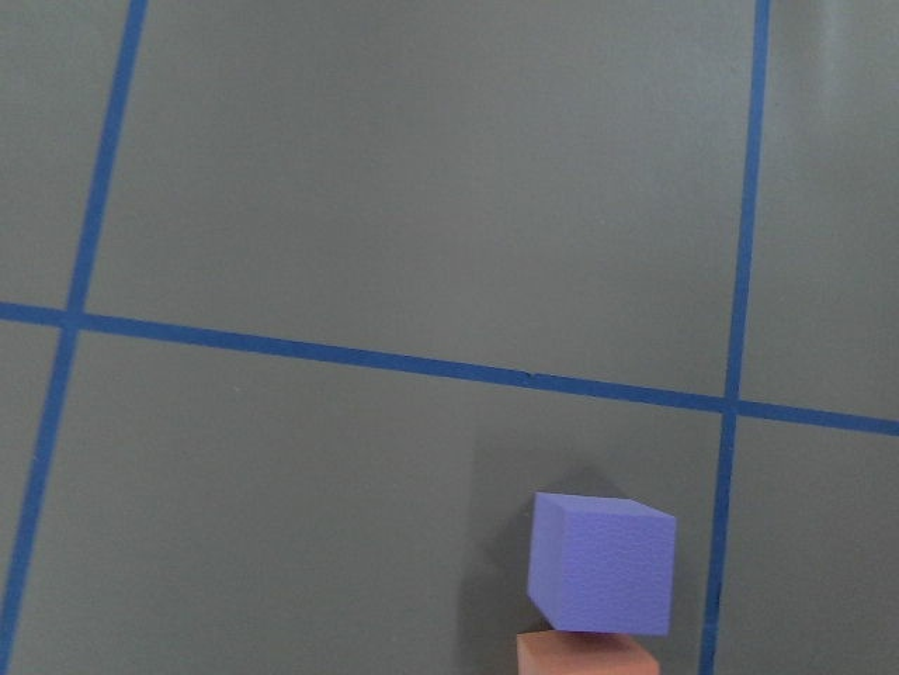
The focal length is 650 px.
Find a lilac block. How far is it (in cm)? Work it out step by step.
Position in the image: (600, 573)
Edges: (530, 560), (671, 570)
Size in the image = sqrt((671 - 530)^2 + (570 - 560)^2) = 141 px
True size: about 7.9 cm
Distance = focal length * true size / size in the image = 650 * 7.9 / 141 = 36.4 cm
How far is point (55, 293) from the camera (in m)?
0.375
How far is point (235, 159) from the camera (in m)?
0.395
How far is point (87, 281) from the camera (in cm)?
37.8
